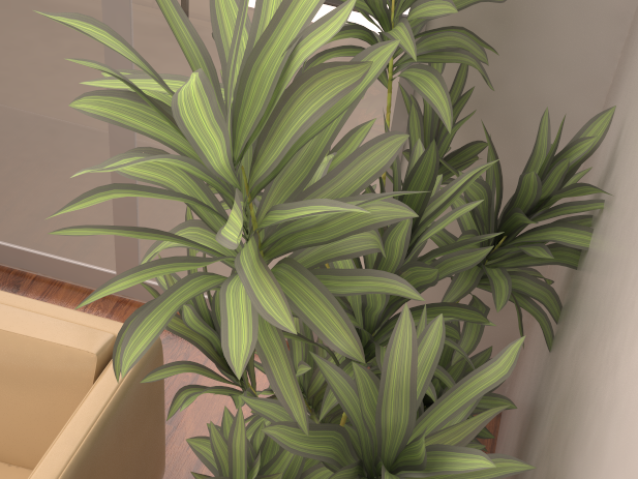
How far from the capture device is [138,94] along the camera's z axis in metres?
1.55

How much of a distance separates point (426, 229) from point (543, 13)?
107 cm

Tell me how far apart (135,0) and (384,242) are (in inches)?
63.4

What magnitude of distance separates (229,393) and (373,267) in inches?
17.4

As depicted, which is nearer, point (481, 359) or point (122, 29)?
point (481, 359)

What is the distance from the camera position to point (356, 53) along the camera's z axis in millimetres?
2514

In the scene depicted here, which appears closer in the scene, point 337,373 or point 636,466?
point 636,466

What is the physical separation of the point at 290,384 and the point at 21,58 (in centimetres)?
231

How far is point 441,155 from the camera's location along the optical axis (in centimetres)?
271

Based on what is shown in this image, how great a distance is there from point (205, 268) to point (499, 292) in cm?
78

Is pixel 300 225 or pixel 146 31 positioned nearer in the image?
pixel 300 225

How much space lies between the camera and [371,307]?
6.77 feet

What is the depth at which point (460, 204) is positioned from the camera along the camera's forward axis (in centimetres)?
252

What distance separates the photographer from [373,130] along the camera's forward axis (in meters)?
3.20

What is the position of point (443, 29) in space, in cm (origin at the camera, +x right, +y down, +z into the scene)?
(31, -51, 236)

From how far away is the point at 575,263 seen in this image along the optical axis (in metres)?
2.44

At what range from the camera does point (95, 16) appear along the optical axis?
10.7ft

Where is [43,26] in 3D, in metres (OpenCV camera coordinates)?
(-0.93, -0.71, 3.34)

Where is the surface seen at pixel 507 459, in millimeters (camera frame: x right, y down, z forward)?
(362, 420, 1701)

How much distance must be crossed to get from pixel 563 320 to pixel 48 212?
2.22 metres

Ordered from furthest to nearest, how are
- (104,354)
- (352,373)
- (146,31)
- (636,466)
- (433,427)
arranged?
(146,31) > (104,354) > (352,373) > (433,427) > (636,466)

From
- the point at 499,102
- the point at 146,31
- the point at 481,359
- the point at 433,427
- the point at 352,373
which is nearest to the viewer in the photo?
the point at 433,427

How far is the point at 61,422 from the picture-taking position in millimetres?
2501
